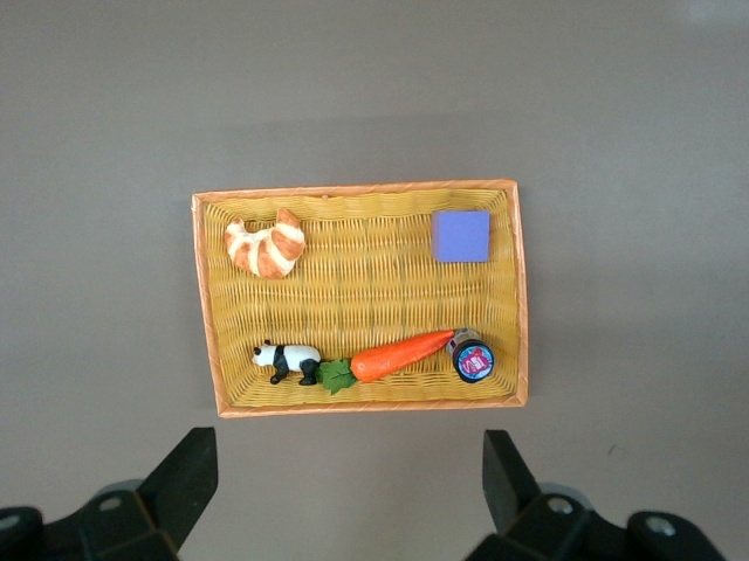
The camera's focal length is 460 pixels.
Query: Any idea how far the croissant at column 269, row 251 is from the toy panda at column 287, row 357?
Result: approximately 0.14m
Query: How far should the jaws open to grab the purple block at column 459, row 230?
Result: approximately 0.07m
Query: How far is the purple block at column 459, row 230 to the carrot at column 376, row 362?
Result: approximately 0.20m
